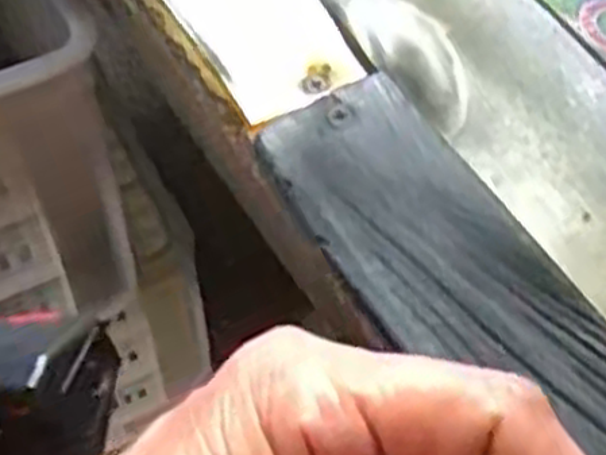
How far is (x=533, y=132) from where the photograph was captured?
0.301 metres

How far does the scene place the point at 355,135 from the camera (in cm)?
29.0

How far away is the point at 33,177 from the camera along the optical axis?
54.2 cm

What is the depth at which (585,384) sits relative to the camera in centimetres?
24.7

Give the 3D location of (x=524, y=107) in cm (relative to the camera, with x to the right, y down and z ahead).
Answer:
(7.1, -3.9, 30.6)

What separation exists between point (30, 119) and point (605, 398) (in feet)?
1.102

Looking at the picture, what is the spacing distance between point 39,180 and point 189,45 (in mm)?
264

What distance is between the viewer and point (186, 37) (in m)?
0.311

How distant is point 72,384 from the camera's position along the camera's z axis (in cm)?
21.9

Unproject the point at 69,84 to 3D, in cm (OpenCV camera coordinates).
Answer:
(-11.3, -7.0, 47.5)

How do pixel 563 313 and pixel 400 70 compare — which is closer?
pixel 563 313

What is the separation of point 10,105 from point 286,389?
0.341m

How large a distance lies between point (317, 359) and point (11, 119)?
13.70 inches

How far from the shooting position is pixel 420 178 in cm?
27.8

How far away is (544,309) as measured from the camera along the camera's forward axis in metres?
0.257

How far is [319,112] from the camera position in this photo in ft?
0.959

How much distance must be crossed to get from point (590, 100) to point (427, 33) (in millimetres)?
58

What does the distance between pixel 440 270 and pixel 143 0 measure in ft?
0.473

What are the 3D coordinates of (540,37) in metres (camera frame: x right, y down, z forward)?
(0.081, -0.065, 0.320)
